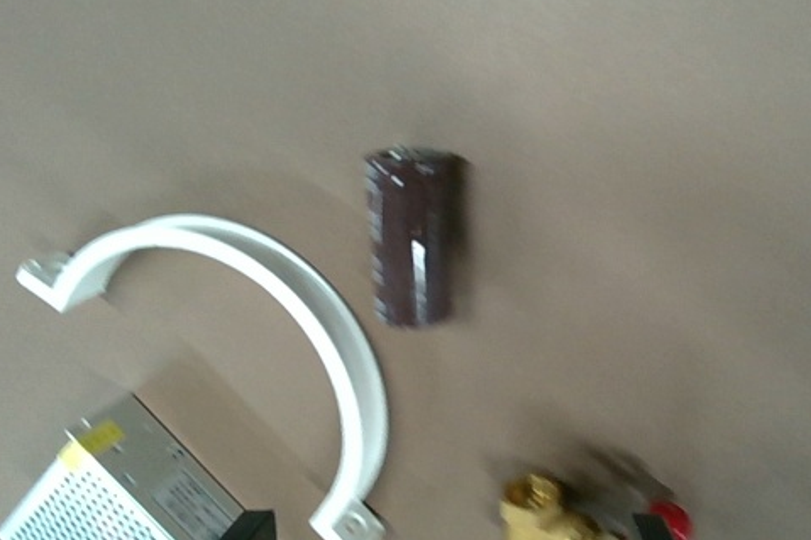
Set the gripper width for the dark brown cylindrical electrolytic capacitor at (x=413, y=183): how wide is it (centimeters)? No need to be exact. 3 centimeters
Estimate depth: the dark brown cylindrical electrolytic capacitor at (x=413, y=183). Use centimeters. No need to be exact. 23 centimeters
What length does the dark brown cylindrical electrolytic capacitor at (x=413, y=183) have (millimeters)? 63 millimeters
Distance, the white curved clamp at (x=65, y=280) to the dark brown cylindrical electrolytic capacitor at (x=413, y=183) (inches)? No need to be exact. 7 inches
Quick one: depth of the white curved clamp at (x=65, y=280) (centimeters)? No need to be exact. 28 centimeters
